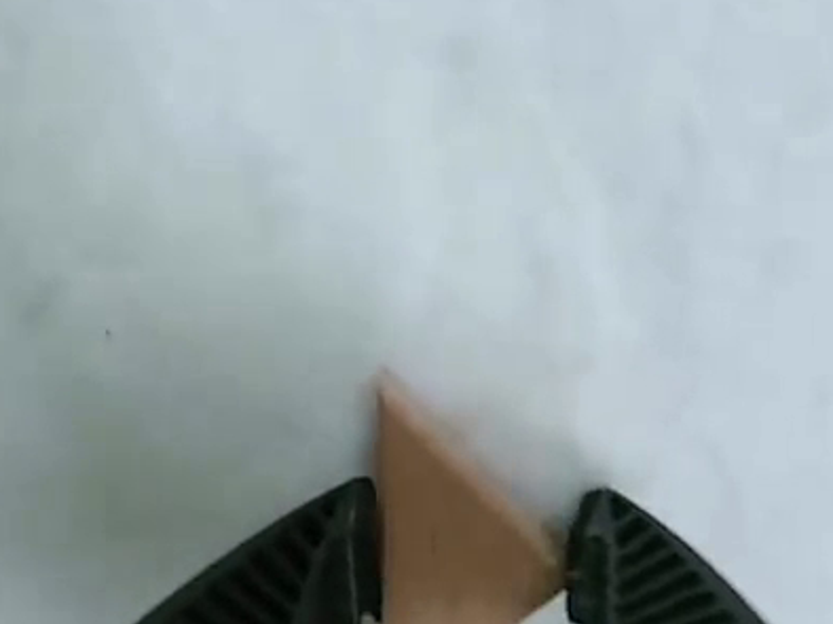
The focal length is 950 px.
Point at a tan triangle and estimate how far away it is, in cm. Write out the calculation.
Position in the image: (468, 565)
Endpoints: (382, 554), (556, 555)
Span in the image = √((556 − 382)² + (555 − 554)²) = 174 px
Actual span ≈ 2.2 cm
Depth = focal length × actual span / span in the image = 950 × 2.2 / 174 = 12.0 cm
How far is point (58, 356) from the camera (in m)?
0.114
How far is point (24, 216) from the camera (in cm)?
10.8
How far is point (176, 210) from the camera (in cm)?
10.7
